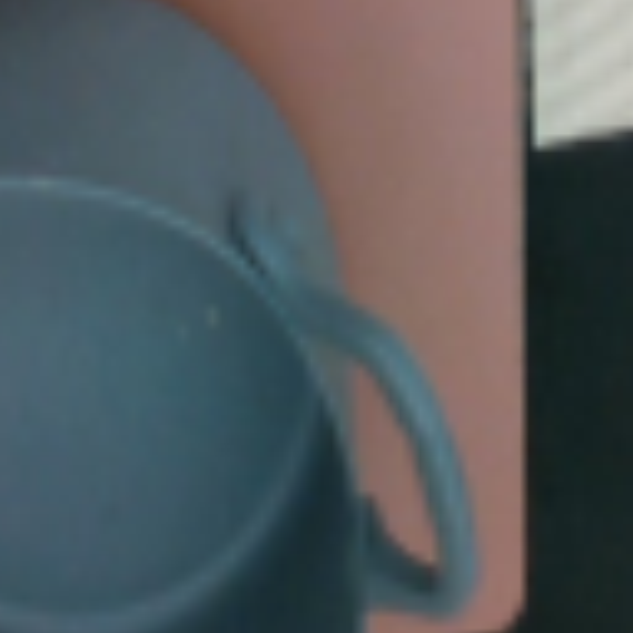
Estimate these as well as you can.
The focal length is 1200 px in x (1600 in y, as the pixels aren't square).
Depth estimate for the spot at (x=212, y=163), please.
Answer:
8.3 inches.
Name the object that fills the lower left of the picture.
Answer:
It is a blue-grey cup-like container with a looped handle on its side.
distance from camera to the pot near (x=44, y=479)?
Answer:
10.3 inches.
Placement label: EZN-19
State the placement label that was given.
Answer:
The placement label is EZN-19.
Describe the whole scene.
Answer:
A blue-grey cup-like container with a looped handle is seen from above, in front of a flat pinkish surface. A dark area runs down the right side, with a pale, faintly striped patch in the top right corner. The image is rather blurry.
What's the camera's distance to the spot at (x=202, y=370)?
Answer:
9.9 inches.
